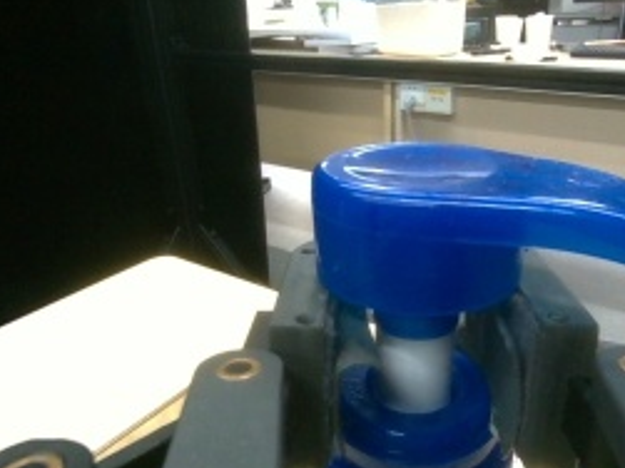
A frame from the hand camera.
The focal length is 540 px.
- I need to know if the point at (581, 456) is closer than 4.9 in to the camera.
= yep
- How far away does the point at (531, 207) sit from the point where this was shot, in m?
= 0.065
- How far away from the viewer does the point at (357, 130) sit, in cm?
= 181.0
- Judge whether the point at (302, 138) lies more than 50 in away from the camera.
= yep
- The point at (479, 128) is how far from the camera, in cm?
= 154.8
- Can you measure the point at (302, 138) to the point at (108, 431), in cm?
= 163.4
